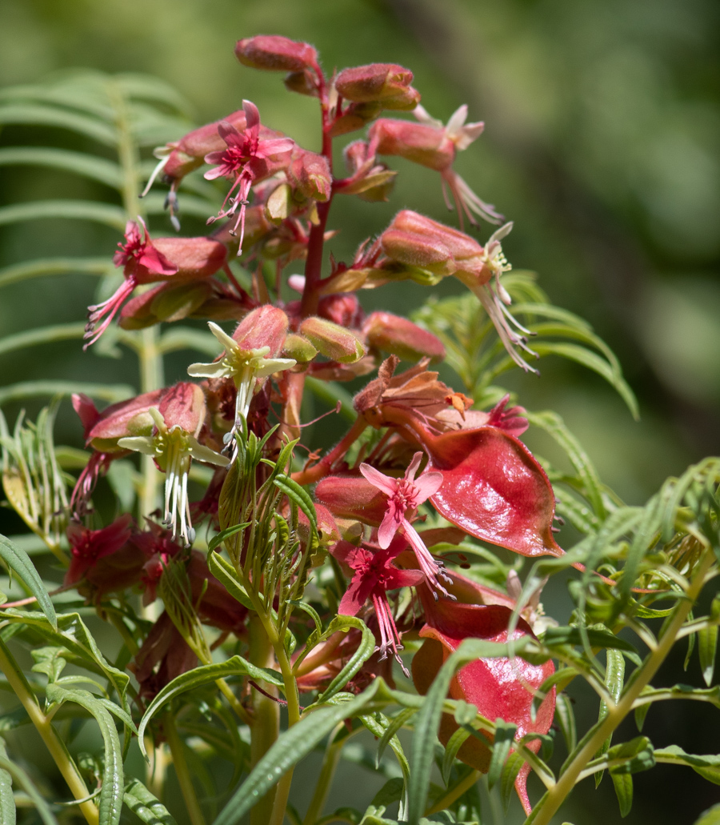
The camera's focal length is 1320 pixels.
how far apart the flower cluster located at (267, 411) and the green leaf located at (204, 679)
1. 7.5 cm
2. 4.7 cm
2
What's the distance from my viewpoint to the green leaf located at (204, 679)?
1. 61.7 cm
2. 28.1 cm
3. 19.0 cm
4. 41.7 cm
3
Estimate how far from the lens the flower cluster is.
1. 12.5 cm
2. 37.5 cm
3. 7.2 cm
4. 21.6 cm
4
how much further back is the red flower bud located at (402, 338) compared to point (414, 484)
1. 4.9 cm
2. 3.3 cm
2
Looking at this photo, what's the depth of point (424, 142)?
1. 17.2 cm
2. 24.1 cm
2
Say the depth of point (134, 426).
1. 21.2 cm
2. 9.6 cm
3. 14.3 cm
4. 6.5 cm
1
